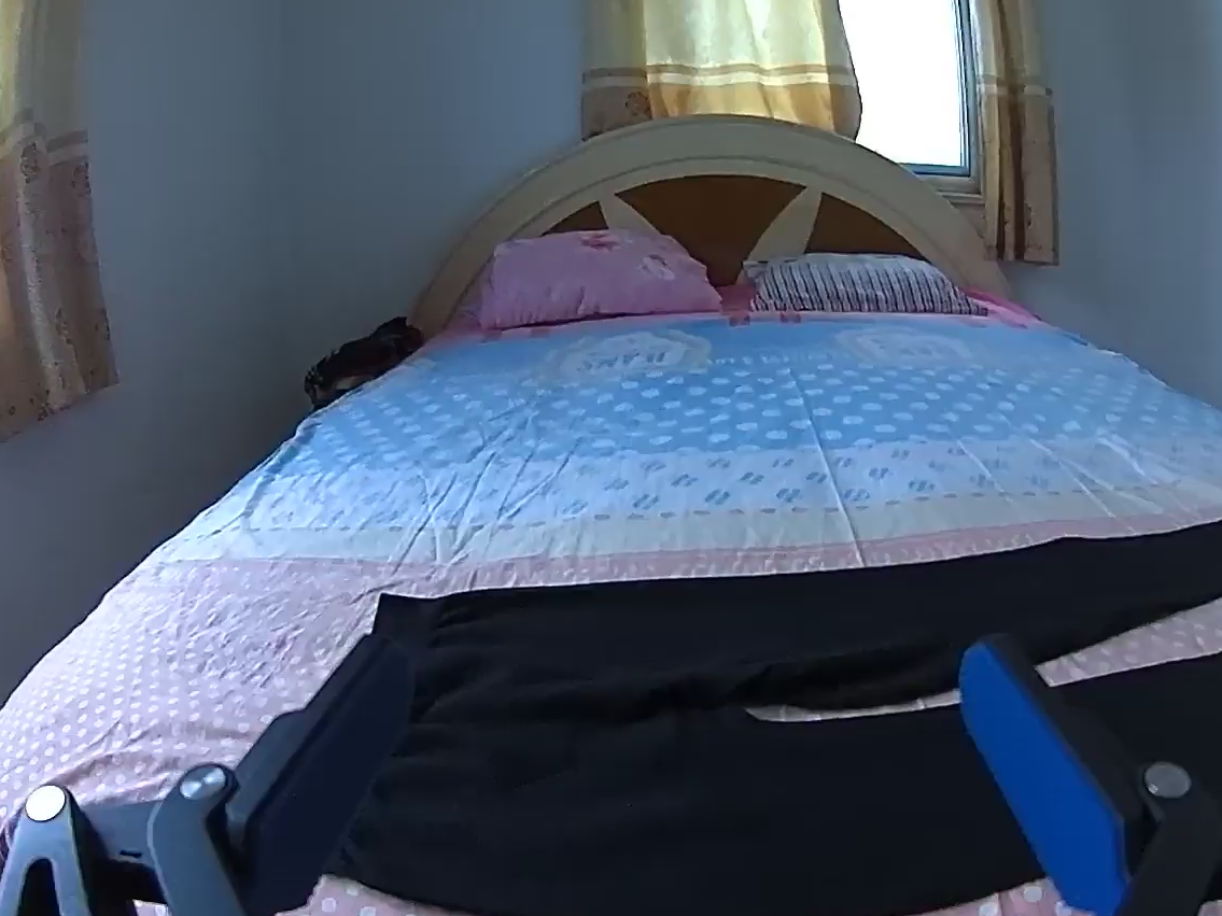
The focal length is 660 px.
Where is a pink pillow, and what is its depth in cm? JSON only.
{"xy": [548, 279], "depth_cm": 155.8}
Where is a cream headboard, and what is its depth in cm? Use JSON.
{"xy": [740, 192], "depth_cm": 188.5}
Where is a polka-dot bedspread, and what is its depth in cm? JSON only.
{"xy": [686, 444], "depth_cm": 82.6}
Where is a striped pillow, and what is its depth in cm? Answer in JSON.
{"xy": [823, 279], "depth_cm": 170.2}
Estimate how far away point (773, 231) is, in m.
1.929
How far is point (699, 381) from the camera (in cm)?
108.0
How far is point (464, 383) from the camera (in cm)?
115.4
